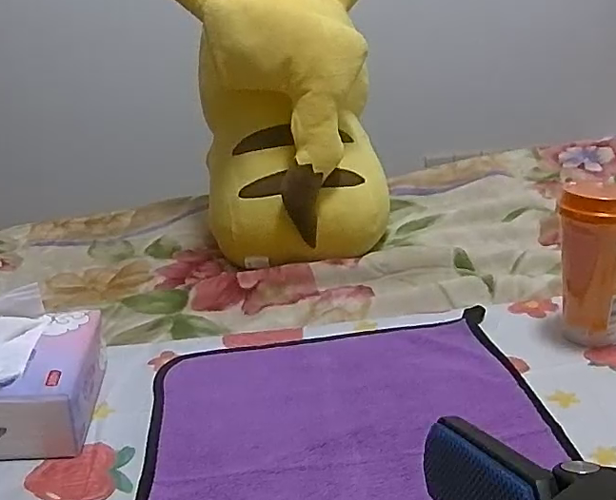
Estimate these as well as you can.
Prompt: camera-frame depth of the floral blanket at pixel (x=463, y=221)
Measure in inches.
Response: 39.1in

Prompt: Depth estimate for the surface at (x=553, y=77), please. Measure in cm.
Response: 194.1cm

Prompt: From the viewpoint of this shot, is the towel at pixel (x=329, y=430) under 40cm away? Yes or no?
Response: no

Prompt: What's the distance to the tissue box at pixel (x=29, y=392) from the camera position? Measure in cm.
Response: 46.9cm

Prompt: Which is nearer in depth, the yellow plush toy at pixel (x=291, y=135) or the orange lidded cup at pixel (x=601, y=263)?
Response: the orange lidded cup

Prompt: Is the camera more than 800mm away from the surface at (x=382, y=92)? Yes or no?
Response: yes

